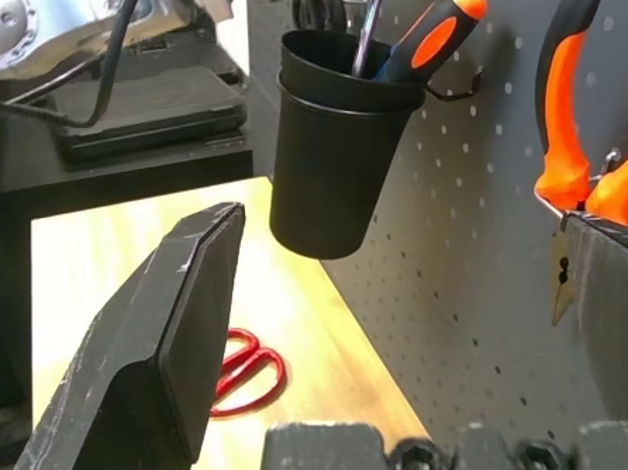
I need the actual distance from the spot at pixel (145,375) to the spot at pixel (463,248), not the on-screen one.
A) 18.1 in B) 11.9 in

B

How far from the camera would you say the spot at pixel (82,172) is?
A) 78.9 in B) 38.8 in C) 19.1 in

B

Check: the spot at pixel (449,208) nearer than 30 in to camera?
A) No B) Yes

B

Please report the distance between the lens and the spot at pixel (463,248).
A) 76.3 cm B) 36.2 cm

B

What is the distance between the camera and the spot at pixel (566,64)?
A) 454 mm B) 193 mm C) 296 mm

B

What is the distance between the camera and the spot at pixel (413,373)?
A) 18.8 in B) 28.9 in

A

